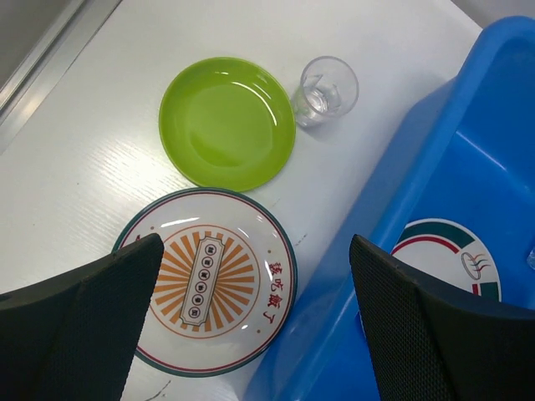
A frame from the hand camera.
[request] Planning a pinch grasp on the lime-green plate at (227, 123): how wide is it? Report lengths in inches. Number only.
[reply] 5.9
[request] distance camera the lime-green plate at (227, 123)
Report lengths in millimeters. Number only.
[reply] 376
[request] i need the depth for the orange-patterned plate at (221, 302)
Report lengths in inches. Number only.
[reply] 14.4
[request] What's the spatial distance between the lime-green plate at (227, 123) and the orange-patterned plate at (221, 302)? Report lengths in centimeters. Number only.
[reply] 20.3
